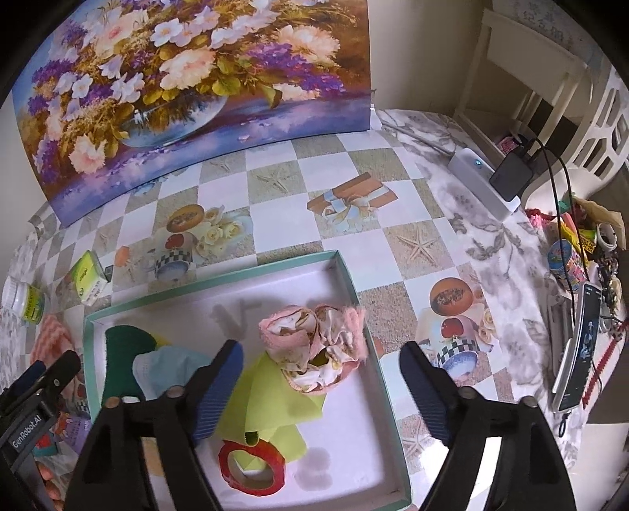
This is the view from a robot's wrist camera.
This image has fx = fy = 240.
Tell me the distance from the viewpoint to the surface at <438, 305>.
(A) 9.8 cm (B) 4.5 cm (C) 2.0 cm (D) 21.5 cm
(D) 21.5 cm
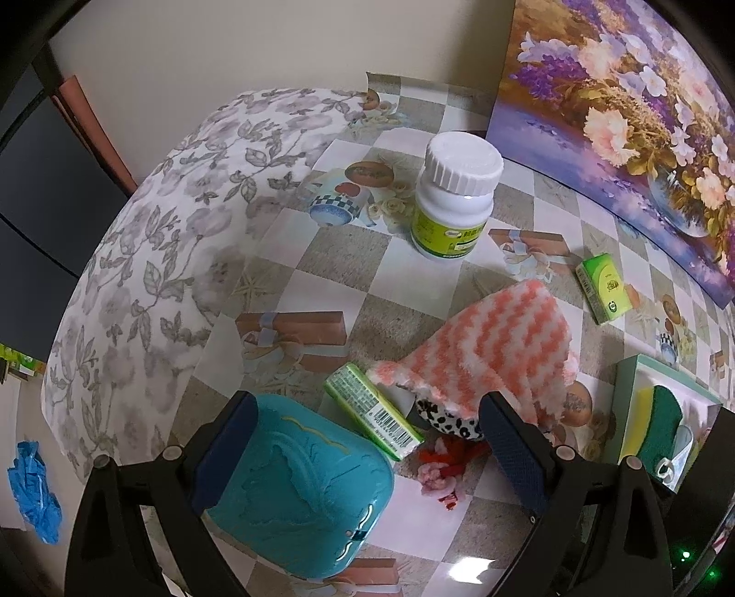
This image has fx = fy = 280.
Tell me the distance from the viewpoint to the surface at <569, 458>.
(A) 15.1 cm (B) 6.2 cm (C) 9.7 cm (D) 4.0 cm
(B) 6.2 cm
